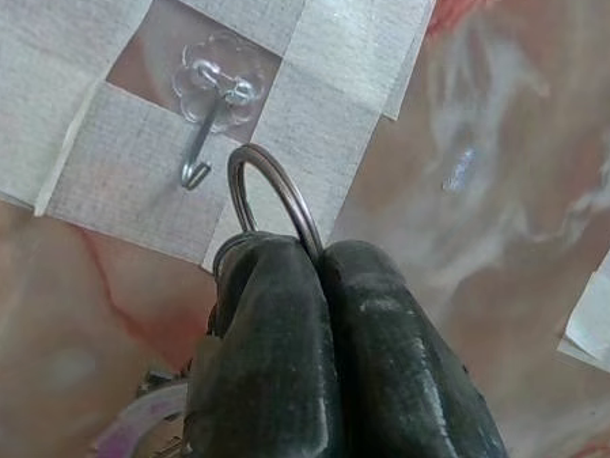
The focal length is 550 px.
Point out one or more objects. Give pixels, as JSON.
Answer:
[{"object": "clear hook", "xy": [211, 103]}, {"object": "purple tag", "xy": [121, 457]}, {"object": "key ring", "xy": [272, 193]}]

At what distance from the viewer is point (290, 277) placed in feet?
0.236

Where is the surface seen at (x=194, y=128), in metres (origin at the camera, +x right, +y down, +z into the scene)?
(-0.027, -0.025, 0.133)

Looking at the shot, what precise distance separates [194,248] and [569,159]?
0.137 metres

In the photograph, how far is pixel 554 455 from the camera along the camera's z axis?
260mm

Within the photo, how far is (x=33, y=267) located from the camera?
12.6cm

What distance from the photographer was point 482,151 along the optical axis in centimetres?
17.9

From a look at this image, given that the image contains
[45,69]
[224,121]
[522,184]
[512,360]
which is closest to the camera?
[45,69]

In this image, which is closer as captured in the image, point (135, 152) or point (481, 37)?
point (135, 152)

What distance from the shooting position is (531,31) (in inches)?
6.80

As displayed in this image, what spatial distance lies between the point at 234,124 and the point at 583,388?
8.06 inches

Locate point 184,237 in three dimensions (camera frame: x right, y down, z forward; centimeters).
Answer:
(-3.2, 0.2, 14.1)

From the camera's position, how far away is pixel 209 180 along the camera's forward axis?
0.458ft

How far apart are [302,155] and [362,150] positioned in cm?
1.9

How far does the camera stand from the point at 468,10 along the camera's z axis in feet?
0.522

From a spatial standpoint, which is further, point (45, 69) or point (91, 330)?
point (91, 330)

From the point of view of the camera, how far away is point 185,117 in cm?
13.2

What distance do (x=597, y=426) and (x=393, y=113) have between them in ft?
0.655
